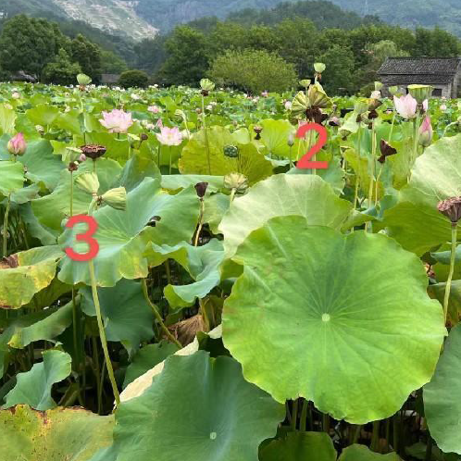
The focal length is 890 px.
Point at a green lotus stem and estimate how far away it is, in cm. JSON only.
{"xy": [101, 331], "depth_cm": 211.3}
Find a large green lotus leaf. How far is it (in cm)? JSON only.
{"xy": [331, 318], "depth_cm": 194.8}
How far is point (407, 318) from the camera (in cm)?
191.7
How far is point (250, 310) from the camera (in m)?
1.891
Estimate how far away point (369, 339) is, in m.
1.899
